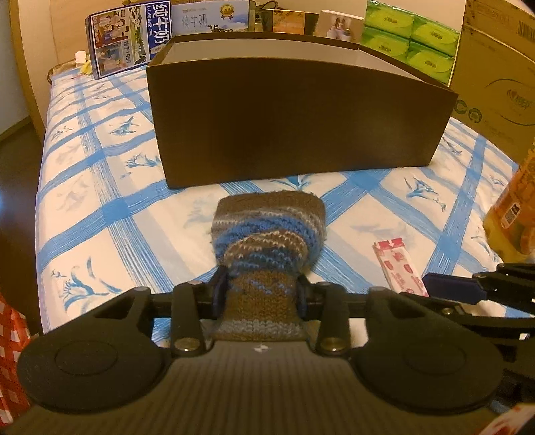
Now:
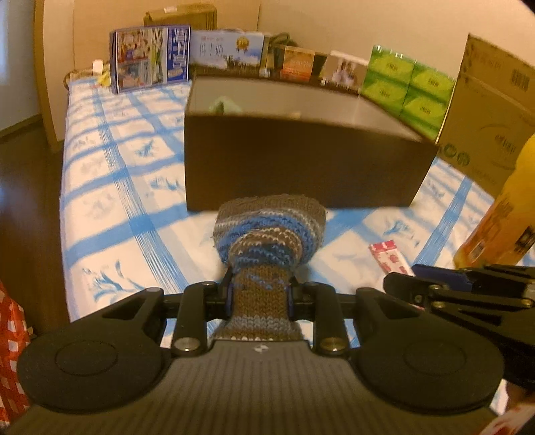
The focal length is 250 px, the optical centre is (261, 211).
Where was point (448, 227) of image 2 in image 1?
[473, 187]
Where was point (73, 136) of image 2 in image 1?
[52, 127]
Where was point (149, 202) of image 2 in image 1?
[125, 183]
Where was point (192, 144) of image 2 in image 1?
[160, 105]
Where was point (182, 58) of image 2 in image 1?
[164, 33]
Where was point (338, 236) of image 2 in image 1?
[354, 202]
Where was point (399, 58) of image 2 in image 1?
[397, 11]
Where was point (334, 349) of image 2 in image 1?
on the gripper
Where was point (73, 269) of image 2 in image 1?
[44, 273]
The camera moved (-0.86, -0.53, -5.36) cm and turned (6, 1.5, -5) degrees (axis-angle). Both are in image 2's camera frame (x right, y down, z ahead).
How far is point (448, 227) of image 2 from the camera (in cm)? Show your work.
Match in image 1: (473, 187)
Lens distortion: too large to triangulate
Depth: about 33.0 cm
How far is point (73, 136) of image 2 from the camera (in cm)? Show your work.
Match in image 1: (52, 127)
Lens distortion: too large to triangulate
Depth: about 41.7 cm
